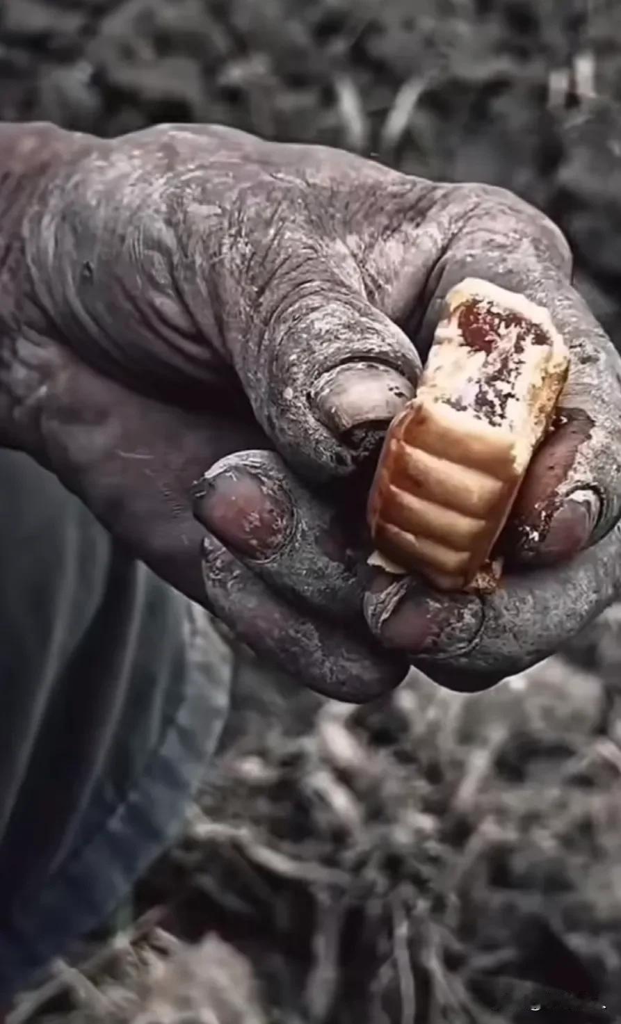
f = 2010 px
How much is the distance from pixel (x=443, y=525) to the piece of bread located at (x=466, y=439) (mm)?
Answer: They're about 16mm apart.
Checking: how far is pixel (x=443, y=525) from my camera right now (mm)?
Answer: The camera is 341mm from pixel (x=443, y=525).
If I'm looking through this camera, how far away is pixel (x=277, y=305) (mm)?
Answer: About 384mm from the camera.
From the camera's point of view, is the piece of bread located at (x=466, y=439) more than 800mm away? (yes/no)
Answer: no
